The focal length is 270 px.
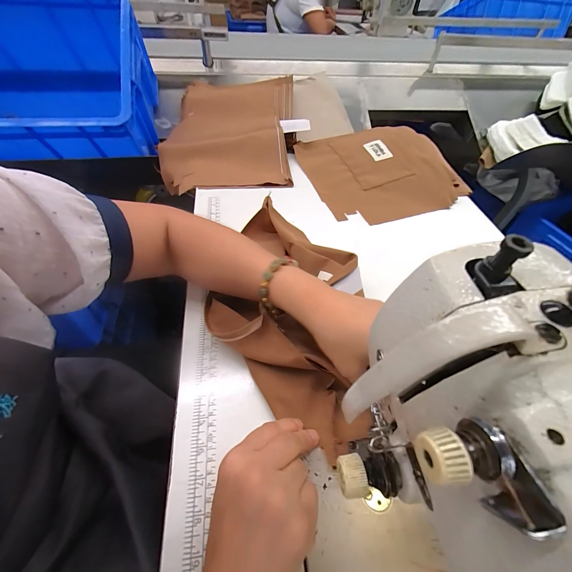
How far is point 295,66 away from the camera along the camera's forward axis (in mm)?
815

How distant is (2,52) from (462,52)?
1307 millimetres

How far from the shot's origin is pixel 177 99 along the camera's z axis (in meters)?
0.75

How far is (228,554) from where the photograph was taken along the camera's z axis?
171 millimetres

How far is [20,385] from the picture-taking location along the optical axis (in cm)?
23.7

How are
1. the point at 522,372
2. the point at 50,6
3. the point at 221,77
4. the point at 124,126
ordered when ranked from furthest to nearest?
1. the point at 221,77
2. the point at 50,6
3. the point at 124,126
4. the point at 522,372

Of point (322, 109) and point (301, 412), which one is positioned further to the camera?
point (322, 109)

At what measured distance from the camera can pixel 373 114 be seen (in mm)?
824

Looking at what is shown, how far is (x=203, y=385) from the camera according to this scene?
0.965 ft

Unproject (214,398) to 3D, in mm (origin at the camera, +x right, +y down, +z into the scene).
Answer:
(-77, 121, 287)

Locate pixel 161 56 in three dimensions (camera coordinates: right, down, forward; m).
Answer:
(-0.357, -0.659, 0.767)

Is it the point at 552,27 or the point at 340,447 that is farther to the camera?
the point at 552,27

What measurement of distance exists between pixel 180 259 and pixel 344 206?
12.69 inches

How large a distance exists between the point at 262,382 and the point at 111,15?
0.83 m

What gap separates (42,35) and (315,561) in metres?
1.06

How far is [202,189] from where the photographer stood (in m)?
0.51

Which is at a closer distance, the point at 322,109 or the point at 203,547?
the point at 203,547

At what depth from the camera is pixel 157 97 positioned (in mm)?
707

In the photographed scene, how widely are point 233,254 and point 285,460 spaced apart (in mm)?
200

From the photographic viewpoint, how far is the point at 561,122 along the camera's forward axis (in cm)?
81.8

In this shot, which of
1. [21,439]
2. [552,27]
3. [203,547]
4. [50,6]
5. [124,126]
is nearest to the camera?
[203,547]

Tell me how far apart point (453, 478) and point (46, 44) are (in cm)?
103.2

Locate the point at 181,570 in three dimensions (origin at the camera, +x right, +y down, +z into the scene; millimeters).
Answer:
(-82, 222, 209)
